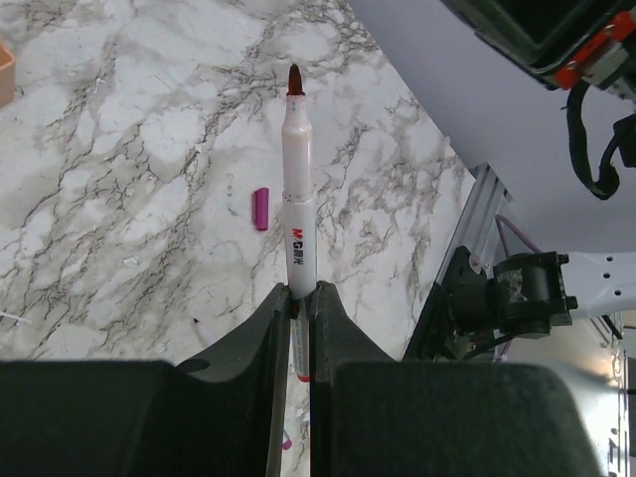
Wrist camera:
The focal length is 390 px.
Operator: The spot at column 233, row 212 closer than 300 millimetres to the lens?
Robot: No.
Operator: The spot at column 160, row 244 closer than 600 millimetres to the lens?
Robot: Yes.
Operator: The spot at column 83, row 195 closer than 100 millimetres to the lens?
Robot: No.
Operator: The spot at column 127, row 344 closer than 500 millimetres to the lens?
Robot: Yes.
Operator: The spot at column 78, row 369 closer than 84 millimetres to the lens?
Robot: Yes.
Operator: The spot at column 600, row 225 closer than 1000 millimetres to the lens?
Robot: Yes.
